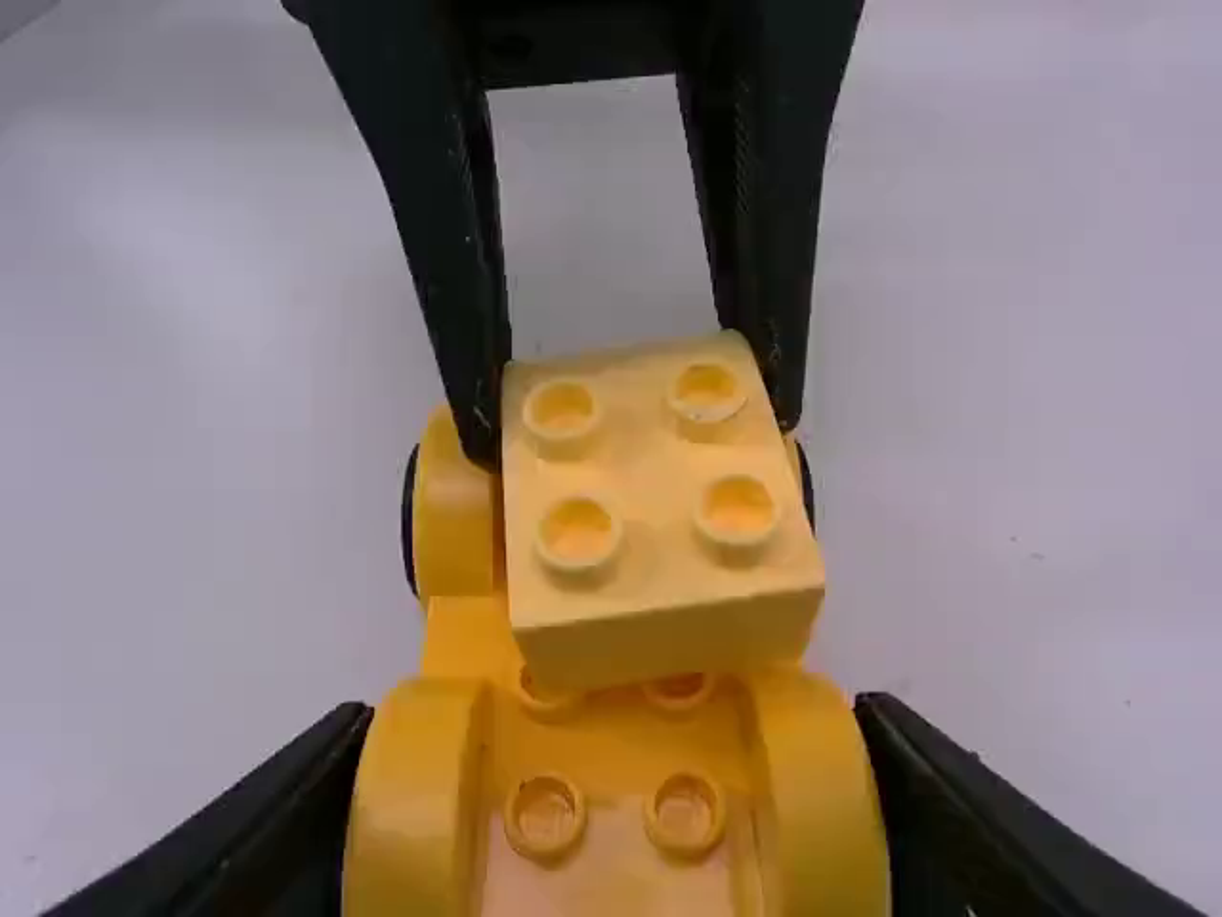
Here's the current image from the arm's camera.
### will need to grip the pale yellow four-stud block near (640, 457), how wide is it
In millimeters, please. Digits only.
33

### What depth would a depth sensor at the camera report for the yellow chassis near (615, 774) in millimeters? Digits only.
88

